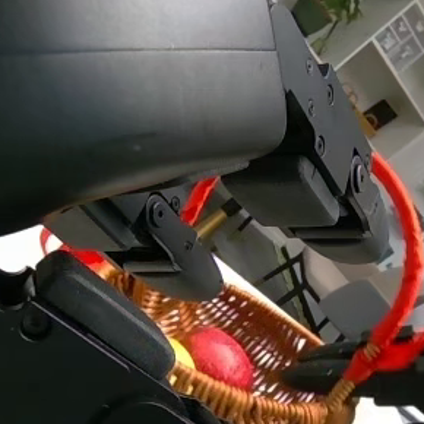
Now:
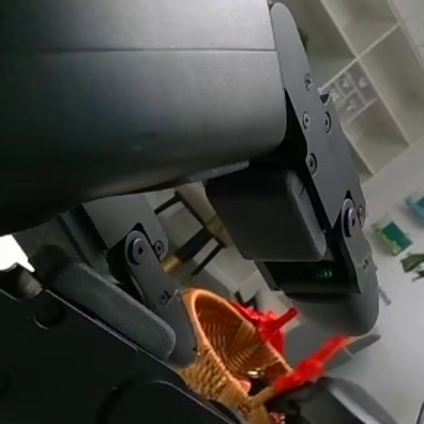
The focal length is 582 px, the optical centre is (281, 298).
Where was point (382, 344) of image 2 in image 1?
out of view
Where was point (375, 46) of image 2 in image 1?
out of view
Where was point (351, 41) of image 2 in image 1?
out of view
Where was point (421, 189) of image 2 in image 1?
out of view
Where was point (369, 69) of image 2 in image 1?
out of view
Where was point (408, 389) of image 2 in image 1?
out of view
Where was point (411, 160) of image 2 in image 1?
out of view
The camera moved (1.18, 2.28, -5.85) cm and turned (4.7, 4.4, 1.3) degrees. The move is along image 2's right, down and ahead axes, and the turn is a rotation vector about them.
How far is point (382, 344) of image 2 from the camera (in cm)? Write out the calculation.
Match in image 1: out of view, so can't triangulate
Depth by eye ≈ 346.7 cm
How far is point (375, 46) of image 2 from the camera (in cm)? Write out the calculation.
Match in image 1: out of view, so can't triangulate
Depth by eye ≈ 392.6 cm
